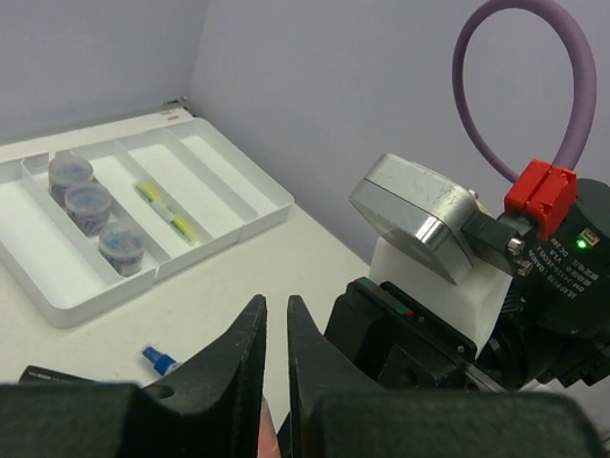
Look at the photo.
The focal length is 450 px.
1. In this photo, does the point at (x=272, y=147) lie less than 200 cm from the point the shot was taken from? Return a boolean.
true
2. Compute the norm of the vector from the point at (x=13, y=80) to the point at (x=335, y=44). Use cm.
about 51.3 cm
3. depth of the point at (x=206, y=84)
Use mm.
about 987 mm
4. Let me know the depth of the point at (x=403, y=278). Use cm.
about 19.1 cm
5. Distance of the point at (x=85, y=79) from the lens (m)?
about 0.794 m
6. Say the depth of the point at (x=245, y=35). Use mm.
about 880 mm
